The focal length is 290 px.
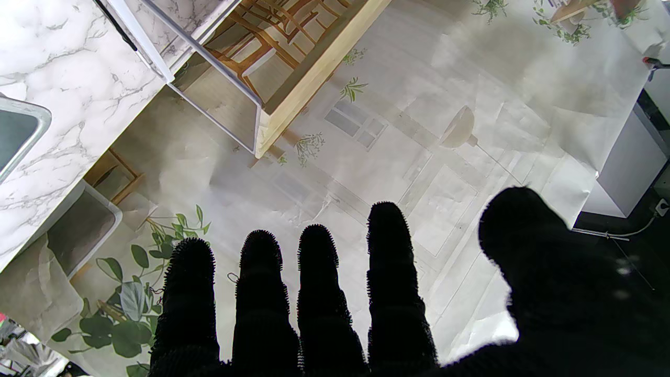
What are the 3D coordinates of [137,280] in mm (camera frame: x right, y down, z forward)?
(-425, 199, 634)

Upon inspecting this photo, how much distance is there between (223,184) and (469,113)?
70.0cm

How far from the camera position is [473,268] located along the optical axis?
2.535 ft

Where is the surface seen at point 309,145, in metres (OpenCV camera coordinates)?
(-0.050, -0.121, 0.761)

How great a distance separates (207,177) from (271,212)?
18.3 centimetres

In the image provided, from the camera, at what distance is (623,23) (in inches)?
42.99

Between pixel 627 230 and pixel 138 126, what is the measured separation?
2838 millimetres

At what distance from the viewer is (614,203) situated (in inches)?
69.12

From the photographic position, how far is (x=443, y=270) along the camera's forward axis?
0.753 metres

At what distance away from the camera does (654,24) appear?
3.718ft

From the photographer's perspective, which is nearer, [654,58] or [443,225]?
[443,225]

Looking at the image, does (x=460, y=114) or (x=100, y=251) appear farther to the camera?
(x=460, y=114)

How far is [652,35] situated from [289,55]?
4.837 ft

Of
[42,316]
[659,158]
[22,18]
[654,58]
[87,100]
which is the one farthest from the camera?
[659,158]

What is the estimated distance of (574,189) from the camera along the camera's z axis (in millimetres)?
866

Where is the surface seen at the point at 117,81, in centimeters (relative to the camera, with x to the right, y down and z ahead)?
(-25.4, -13.2, 34.1)

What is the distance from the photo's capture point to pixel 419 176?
30.08 inches

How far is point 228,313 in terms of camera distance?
68.6 cm

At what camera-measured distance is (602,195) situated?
177.3 cm

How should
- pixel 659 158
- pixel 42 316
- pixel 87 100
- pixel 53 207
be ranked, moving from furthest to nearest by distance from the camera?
1. pixel 659 158
2. pixel 42 316
3. pixel 53 207
4. pixel 87 100

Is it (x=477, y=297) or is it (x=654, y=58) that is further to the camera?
(x=654, y=58)

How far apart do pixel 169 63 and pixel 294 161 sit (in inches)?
15.24

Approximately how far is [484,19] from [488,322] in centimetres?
88.4
